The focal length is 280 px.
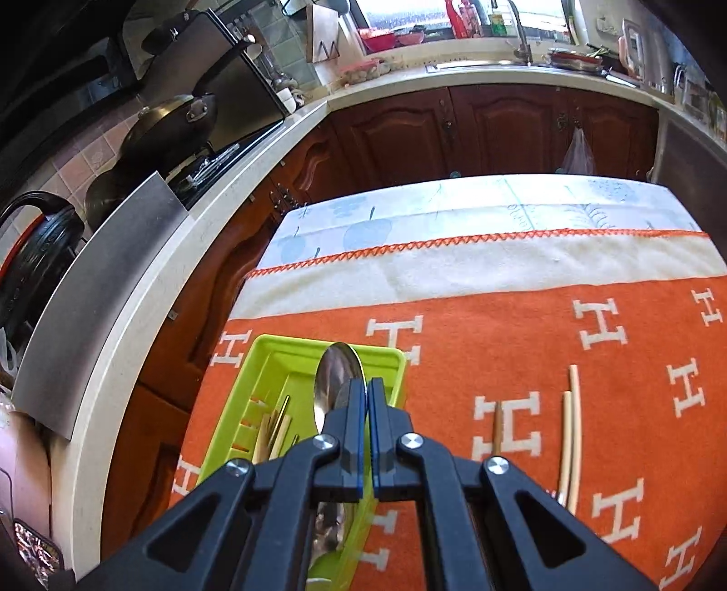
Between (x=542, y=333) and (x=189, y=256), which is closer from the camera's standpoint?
(x=542, y=333)

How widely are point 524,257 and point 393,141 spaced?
0.678 meters

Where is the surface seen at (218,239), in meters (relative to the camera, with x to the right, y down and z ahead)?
(-0.207, -0.105, 0.346)

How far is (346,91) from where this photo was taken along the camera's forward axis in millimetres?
661

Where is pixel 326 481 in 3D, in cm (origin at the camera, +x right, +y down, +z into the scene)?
(-1.1, 4.8, 6.8)

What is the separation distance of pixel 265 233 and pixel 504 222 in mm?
376

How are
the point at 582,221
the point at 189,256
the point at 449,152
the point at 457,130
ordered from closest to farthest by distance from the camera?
the point at 582,221 < the point at 189,256 < the point at 457,130 < the point at 449,152

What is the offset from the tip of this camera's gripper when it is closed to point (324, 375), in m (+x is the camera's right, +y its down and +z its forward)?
(-0.022, -0.003, 0.018)

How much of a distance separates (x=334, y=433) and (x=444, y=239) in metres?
0.229

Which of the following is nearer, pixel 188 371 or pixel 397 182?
pixel 188 371

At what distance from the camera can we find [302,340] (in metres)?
0.186

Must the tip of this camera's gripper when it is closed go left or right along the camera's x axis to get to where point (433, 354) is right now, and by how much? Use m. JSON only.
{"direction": "right", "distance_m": 0.050}

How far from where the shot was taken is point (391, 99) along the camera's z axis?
0.604 m

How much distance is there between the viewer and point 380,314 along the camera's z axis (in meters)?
0.237

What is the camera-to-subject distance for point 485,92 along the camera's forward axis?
52.3 centimetres

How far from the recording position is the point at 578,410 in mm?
133

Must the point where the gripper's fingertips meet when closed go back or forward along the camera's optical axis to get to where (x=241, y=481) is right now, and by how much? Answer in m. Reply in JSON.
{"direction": "back", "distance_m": 0.068}

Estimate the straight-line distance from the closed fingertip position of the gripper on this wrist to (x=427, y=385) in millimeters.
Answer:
73

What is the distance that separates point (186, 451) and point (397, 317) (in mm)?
245

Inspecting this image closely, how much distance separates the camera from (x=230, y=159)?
1.488ft

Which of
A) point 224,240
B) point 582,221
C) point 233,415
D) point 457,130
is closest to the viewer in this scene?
point 233,415

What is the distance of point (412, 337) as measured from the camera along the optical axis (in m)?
0.214

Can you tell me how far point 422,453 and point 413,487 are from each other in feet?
0.035

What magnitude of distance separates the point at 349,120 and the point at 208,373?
769 mm

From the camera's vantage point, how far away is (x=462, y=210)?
0.957 ft

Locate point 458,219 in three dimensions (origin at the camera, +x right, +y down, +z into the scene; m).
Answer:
(0.105, -0.104, 0.284)
